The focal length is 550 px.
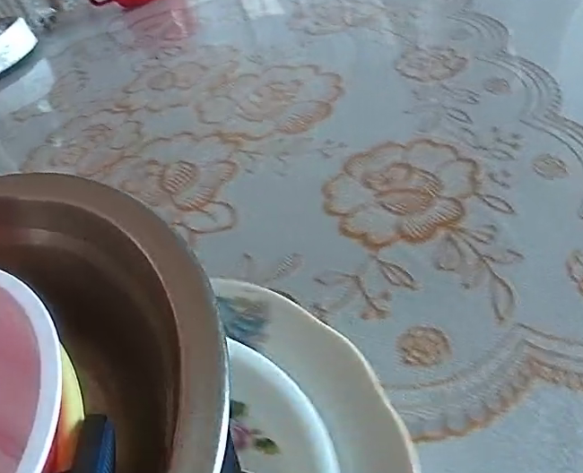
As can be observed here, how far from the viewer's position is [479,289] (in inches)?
9.58

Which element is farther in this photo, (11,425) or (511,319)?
(511,319)

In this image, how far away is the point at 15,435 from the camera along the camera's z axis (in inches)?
5.06

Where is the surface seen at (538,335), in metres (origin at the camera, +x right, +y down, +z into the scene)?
(0.109, 0.039, 0.219)

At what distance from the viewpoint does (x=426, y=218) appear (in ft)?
0.925

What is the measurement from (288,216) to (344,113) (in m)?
0.103

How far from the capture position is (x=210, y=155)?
364 millimetres

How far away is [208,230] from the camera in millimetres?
309

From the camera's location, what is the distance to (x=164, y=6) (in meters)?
0.632

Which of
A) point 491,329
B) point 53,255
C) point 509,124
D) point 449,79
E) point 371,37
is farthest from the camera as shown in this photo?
point 371,37

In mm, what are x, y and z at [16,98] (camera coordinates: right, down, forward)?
(-298, -162, 547)

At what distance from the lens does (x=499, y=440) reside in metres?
0.191

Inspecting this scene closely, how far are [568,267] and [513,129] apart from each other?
11.3 centimetres

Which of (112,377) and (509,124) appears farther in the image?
(509,124)

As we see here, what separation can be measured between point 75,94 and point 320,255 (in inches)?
13.78

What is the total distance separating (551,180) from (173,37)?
1.354 feet

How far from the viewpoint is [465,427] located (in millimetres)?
198

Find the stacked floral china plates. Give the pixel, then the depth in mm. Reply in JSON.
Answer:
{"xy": [369, 448], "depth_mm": 159}
